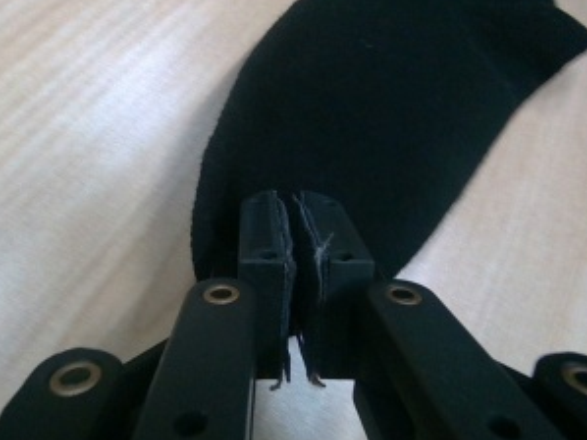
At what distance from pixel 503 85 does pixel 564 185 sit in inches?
1.67

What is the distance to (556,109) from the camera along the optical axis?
0.174m

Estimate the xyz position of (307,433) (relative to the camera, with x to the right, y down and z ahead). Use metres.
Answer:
(0.003, 0.050, 0.101)

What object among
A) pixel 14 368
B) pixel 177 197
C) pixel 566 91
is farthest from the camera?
pixel 566 91

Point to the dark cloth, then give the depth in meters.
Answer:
[381,97], 0.137 meters

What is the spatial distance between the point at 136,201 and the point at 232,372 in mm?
67

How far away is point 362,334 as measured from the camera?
0.249ft

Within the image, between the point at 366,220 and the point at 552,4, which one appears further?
the point at 552,4

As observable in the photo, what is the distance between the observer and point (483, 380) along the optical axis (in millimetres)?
56

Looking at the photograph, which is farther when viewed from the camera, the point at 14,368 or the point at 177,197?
the point at 177,197

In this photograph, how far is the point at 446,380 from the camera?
56 mm

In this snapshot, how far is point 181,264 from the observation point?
4.14 inches

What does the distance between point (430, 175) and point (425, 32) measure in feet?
0.207

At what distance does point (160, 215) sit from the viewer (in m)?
0.108

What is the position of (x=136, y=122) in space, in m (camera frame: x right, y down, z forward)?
(-0.044, -0.027, 0.116)

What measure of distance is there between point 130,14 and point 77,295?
8.9 centimetres

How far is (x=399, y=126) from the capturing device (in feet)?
0.437

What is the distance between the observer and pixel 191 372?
0.054 metres
